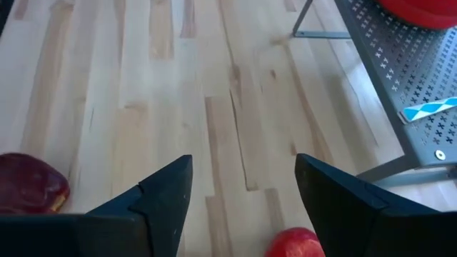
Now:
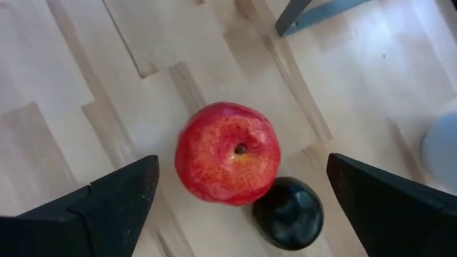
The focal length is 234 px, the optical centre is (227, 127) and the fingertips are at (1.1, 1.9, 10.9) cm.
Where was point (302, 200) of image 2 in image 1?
out of view
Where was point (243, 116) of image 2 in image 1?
[314, 240]
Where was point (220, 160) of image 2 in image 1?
out of view
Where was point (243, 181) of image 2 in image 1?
out of view
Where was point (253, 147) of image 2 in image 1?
out of view
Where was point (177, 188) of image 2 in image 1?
out of view
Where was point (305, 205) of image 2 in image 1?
out of view
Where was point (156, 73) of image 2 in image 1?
[257, 190]
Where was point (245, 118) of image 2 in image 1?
[315, 241]
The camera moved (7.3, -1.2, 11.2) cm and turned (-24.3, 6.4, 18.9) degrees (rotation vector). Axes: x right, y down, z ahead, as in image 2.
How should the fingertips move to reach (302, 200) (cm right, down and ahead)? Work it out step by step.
In image 1: out of view, so can't triangulate
Depth by eye ≈ 18.3 cm
Right of the camera = (x − centre x) × depth ÷ focal length = (302 − 227) × 18.3 ÷ 234 = 5.9 cm
Down from the camera = (y − centre y) × depth ÷ focal length = (200 − 127) × 18.3 ÷ 234 = 5.7 cm
Offset = (right, down, depth) − fingertips = (5.9, 5.7, 18.3) − (1.1, 1.9, 10.9) = (4.8, 3.8, 7.4) cm
Between the fingers? no
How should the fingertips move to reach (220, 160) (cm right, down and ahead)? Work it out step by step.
In image 1: out of view, so can't triangulate
Depth by eye ≈ 14.9 cm
Right of the camera = (x − centre x) × depth ÷ focal length = (220 − 227) × 14.9 ÷ 234 = -0.4 cm
Down from the camera = (y − centre y) × depth ÷ focal length = (160 − 127) × 14.9 ÷ 234 = 2.1 cm
Offset = (right, down, depth) − fingertips = (-0.4, 2.1, 14.9) − (1.1, 1.9, 10.9) = (-1.5, 0.2, 4.0) cm
Between the fingers? no
